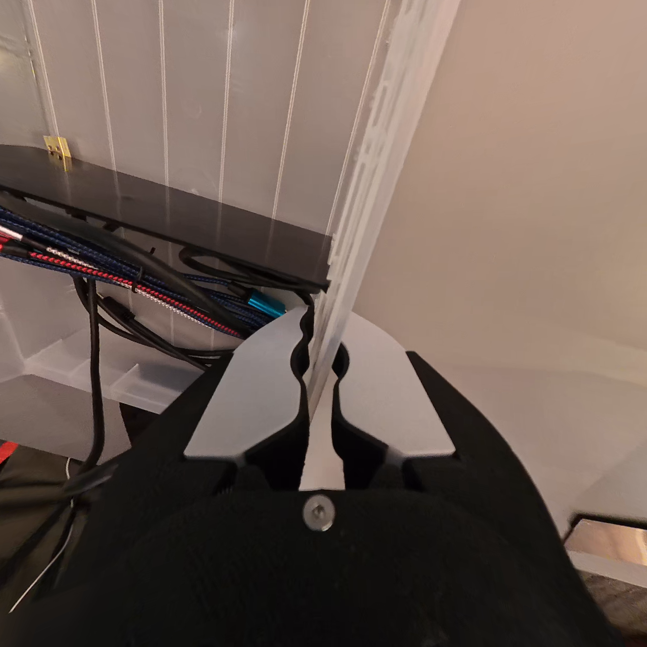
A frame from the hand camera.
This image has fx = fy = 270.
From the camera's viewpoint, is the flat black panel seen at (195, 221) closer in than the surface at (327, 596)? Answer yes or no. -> no
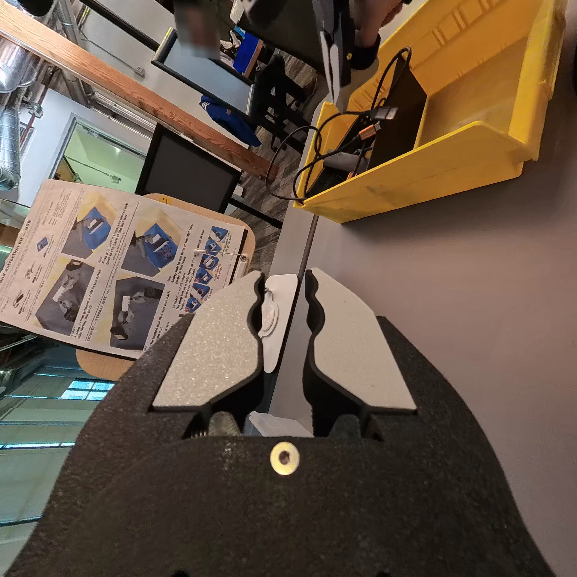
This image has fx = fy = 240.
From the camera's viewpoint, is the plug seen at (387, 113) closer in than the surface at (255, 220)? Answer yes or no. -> yes
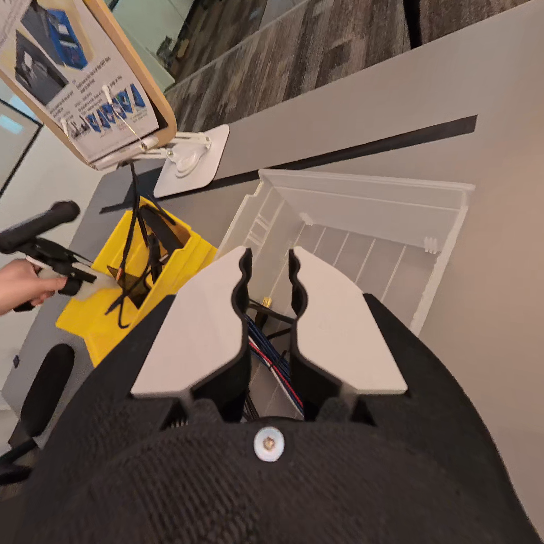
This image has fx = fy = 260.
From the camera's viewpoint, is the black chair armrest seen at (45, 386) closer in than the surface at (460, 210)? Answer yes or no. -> no
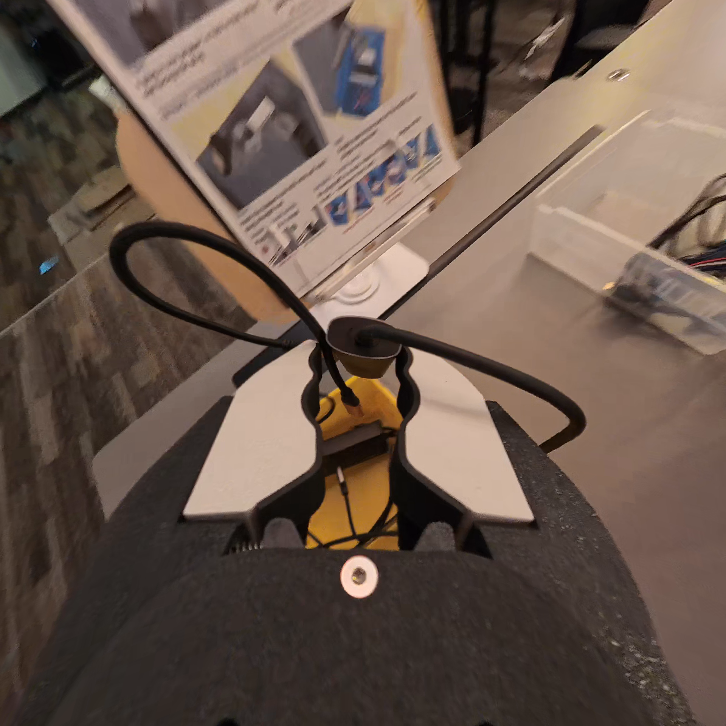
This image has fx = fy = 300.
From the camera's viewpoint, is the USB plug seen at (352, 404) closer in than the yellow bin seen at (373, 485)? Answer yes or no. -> yes
